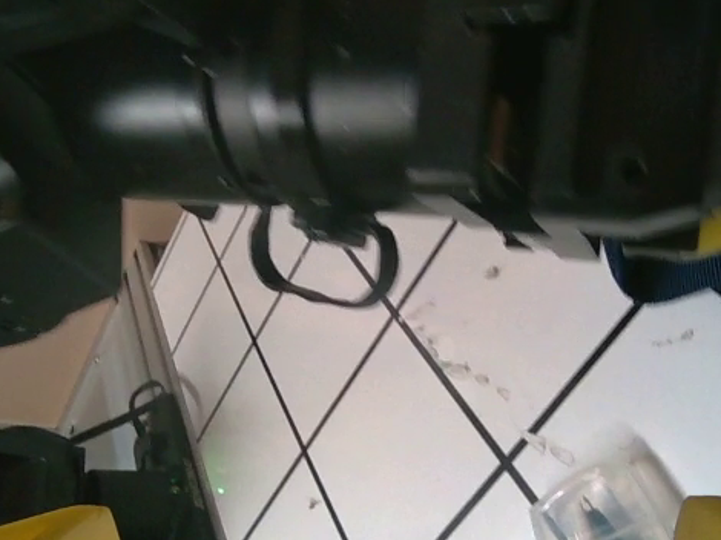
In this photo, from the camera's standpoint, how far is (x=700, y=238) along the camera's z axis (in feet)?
0.264

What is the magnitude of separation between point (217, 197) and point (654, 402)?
0.154 meters

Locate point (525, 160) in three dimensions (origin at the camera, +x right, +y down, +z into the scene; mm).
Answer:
(24, -16, 88)

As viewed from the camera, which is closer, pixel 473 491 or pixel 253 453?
pixel 473 491

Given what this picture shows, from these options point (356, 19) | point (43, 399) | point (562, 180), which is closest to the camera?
point (562, 180)

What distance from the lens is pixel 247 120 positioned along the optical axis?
0.399ft

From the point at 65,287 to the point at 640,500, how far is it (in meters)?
0.184

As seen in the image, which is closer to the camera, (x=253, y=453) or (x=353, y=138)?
(x=353, y=138)

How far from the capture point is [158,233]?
63.4 centimetres

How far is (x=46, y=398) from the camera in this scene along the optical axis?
2.348ft

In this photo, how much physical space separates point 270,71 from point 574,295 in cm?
15.8

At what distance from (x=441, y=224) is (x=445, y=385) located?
7.9cm

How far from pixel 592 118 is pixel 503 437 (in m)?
0.185

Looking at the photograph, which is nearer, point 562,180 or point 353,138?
point 562,180

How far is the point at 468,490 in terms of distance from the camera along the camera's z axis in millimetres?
245

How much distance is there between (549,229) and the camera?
3.30 inches

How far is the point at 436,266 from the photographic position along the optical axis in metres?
0.293

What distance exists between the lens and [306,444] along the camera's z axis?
1.117 feet

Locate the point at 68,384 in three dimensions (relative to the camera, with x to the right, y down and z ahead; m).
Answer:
(-0.346, 0.136, 0.717)

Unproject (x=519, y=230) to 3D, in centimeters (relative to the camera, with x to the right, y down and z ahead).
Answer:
(2.5, -0.6, 9.4)

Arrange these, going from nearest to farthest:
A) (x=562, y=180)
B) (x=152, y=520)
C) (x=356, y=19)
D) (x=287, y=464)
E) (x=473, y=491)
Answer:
(x=562, y=180) → (x=356, y=19) → (x=473, y=491) → (x=287, y=464) → (x=152, y=520)

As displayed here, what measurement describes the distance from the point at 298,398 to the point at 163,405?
18.1cm

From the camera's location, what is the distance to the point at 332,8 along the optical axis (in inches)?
4.42
